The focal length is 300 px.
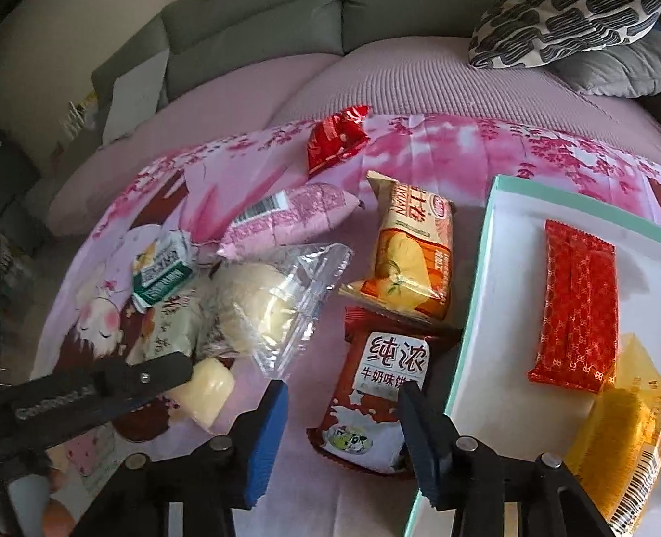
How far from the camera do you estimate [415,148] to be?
0.256 meters

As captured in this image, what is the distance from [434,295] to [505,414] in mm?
73

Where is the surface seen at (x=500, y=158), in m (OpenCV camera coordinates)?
(0.150, -0.104, 0.222)

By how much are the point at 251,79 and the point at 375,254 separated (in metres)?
0.761

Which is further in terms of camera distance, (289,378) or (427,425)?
(289,378)

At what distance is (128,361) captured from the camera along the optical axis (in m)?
0.211

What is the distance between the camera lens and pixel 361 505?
0.111 m

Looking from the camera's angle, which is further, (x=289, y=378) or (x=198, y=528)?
(x=289, y=378)

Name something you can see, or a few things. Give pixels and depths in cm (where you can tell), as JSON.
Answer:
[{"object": "red wafer pack", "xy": [575, 307], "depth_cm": 12.4}, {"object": "grey sofa", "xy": [257, 28]}, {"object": "teal-rimmed white tray", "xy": [473, 307], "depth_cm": 13.1}, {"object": "pink pack", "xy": [286, 210], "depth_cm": 18.9}, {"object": "orange pack", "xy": [411, 254], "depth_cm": 14.8}, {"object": "small red foil pack", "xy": [334, 136], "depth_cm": 24.6}]

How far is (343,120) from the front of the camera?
244 mm

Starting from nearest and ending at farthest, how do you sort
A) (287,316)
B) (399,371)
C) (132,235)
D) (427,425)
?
(427,425), (399,371), (287,316), (132,235)

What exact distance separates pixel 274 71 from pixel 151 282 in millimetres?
699

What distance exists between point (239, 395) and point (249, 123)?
48.6 cm

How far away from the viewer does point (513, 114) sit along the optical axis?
0.273 meters

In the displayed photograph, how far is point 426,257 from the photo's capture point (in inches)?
5.91

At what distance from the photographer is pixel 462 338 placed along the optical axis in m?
0.120

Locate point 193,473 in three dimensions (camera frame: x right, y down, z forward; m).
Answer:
(-0.036, 0.050, 0.055)

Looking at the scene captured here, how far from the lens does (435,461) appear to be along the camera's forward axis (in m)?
0.064
